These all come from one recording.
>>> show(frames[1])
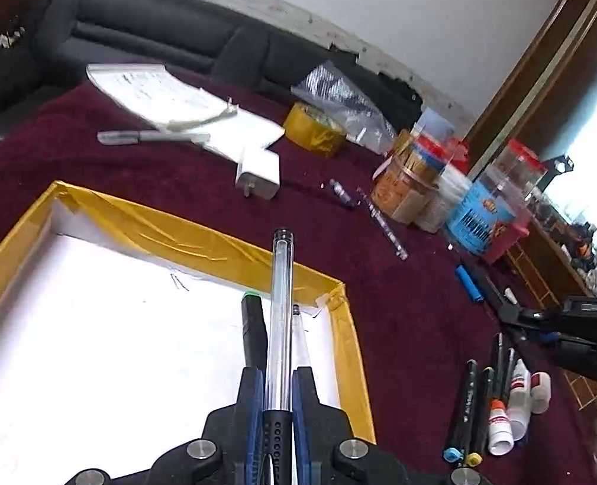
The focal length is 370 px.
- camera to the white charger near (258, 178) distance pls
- The camera is 39.1 centimeters from the white charger near (258, 178).
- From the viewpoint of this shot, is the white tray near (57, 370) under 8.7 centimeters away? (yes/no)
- No.
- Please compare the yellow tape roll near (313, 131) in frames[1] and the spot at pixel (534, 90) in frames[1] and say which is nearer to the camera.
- The yellow tape roll near (313, 131) in frames[1] sits closer.
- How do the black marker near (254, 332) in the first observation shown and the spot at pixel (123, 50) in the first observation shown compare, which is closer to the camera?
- The black marker near (254, 332) in the first observation shown is closer to the camera.
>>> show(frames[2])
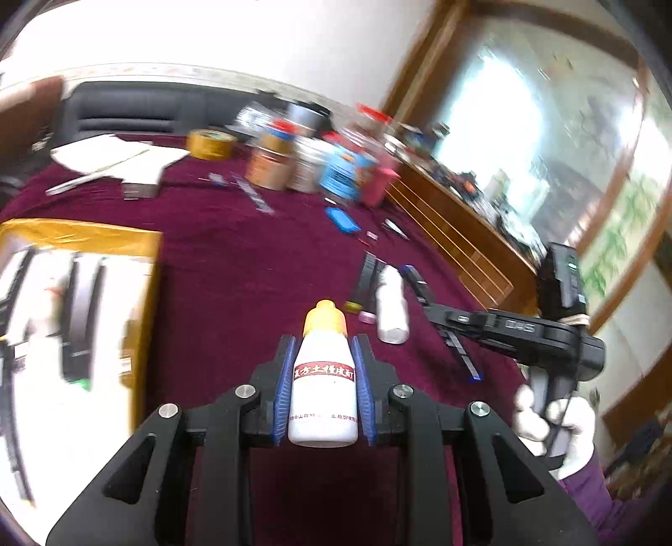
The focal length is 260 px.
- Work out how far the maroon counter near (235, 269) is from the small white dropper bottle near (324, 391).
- Somewhere around 23.4 centimeters.
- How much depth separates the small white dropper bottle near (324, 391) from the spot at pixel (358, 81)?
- About 136.3 centimeters.
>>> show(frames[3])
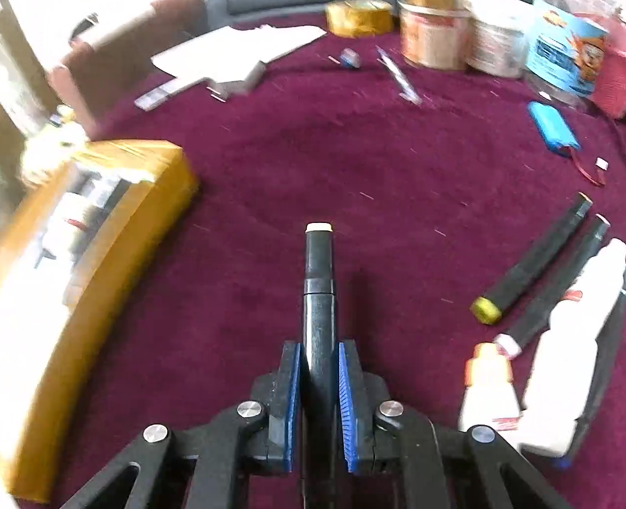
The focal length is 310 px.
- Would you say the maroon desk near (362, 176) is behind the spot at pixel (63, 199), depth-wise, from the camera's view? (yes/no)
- No.
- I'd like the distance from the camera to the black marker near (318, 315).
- About 11.8 centimeters.
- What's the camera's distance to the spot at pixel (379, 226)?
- The depth is 18.9 centimeters.
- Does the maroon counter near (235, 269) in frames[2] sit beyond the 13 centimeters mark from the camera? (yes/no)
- Yes.
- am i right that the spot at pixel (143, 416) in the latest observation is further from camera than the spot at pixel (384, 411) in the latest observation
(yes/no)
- Yes.
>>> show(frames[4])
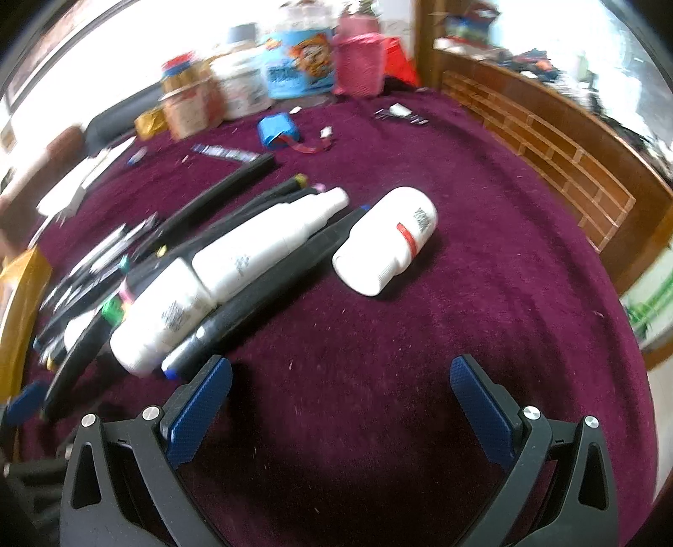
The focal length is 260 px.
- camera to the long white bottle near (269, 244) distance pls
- That's 12.6 centimeters.
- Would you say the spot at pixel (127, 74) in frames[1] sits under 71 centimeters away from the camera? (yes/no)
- Yes.
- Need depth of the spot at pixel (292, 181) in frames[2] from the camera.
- The camera is 51.3 centimeters from the spot at pixel (292, 181) in frames[2].
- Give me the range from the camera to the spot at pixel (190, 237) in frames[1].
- About 24.7 centimeters.
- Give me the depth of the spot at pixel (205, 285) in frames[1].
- About 25.9 centimeters from the camera.
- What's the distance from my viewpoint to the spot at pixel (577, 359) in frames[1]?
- About 26.4 centimeters.
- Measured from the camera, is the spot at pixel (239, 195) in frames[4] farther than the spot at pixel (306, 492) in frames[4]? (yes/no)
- Yes.
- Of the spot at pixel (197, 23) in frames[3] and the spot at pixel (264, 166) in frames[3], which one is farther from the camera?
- The farther one is the spot at pixel (197, 23) in frames[3].
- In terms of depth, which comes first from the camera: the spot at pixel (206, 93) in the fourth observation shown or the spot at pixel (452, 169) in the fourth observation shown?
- The spot at pixel (452, 169) in the fourth observation shown sits closer.
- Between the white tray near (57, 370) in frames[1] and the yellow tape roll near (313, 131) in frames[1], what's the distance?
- Somewhere around 52.6 centimeters.
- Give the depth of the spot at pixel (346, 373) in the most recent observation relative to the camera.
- Roughly 11.3 centimeters.
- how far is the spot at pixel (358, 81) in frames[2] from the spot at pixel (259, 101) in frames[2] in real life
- My estimate is 74.9 centimeters.
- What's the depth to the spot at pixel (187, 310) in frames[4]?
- Looks like 10.6 centimeters.
